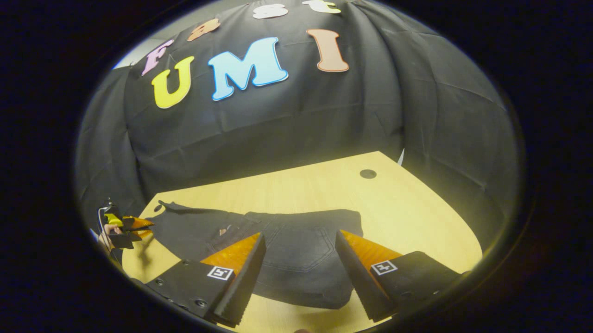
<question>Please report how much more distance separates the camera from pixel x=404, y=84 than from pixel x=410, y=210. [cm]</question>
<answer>18.6 centimetres</answer>
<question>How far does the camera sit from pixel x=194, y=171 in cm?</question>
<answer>63.0 centimetres</answer>
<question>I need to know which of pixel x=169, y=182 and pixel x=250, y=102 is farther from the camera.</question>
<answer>pixel x=169, y=182</answer>
